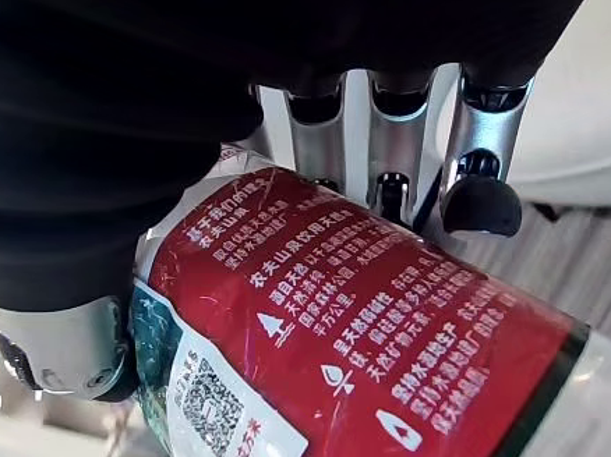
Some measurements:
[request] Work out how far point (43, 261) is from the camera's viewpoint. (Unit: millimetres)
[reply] 62 mm
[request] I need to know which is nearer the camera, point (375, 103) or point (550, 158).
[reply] point (375, 103)
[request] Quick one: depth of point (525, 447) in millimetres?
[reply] 58 mm
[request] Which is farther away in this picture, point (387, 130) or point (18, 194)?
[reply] point (387, 130)
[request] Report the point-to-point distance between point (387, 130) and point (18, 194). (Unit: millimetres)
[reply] 102 mm
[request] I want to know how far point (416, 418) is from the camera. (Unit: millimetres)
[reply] 62 mm
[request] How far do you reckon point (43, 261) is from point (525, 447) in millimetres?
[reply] 75 mm
